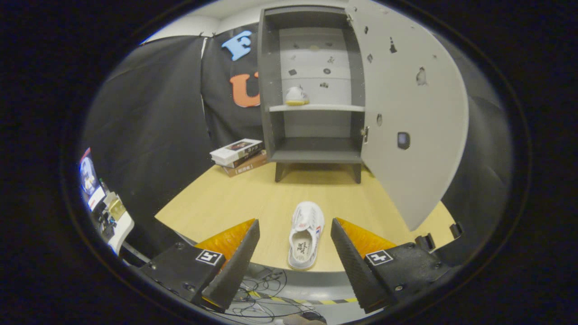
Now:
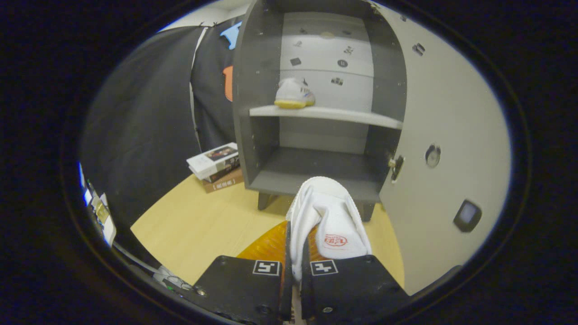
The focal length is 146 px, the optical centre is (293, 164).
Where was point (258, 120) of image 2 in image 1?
[274, 115]
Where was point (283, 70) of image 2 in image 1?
[284, 79]
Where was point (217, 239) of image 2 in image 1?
[247, 203]
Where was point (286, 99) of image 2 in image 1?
[293, 100]
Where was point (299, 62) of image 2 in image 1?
[295, 72]
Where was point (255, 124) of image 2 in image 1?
[272, 117]
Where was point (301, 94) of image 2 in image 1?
[301, 96]
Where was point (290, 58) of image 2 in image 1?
[288, 69]
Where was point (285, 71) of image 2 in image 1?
[285, 80]
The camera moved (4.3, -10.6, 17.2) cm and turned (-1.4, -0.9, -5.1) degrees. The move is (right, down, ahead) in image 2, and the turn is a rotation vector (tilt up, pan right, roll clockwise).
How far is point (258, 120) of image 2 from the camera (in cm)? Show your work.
In image 1: (274, 115)
Lens distortion: too large to triangulate
Estimated depth ≈ 38.3 cm
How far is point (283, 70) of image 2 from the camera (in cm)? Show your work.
In image 1: (284, 79)
Lens distortion: too large to triangulate
Estimated depth ≈ 42.7 cm
